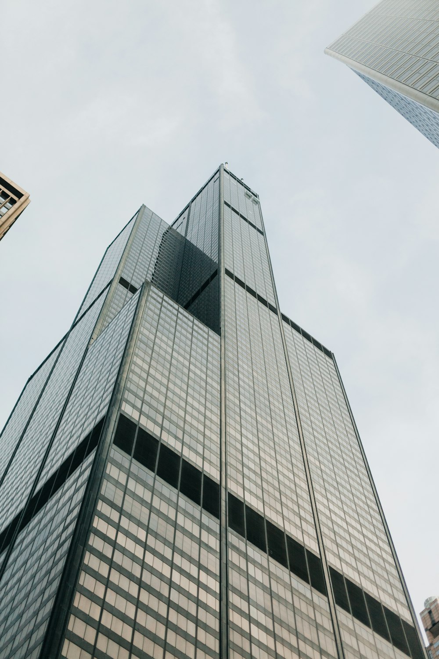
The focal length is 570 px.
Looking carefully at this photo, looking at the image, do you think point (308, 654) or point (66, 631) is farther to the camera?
point (308, 654)

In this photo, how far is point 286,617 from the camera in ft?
212

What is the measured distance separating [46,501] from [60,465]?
633cm

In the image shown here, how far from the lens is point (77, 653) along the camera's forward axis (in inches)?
1775

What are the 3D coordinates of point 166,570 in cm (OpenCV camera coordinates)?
(-530, 2418, 5750)

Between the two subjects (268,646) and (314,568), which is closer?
(268,646)

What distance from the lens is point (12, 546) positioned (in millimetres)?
70750

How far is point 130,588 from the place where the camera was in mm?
53000

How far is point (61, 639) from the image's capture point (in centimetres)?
4541

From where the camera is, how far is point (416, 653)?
7644cm

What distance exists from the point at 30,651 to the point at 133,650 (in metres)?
8.32

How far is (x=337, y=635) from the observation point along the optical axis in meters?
68.2

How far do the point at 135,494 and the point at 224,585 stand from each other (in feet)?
44.6

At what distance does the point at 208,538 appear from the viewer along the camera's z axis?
6650 cm

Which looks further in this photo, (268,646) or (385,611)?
(385,611)

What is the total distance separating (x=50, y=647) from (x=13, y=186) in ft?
181

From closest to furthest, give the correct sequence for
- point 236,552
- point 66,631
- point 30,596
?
1. point 66,631
2. point 30,596
3. point 236,552

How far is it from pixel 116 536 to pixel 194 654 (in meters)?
12.9

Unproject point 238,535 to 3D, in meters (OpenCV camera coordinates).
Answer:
(2.36, 25.49, 70.94)

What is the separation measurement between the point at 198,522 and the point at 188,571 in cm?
836

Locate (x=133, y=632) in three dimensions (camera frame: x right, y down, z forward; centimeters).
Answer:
(-743, 2626, 4969)

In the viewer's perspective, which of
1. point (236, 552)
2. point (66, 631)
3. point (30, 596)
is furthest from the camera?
point (236, 552)

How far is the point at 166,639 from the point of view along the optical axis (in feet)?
168
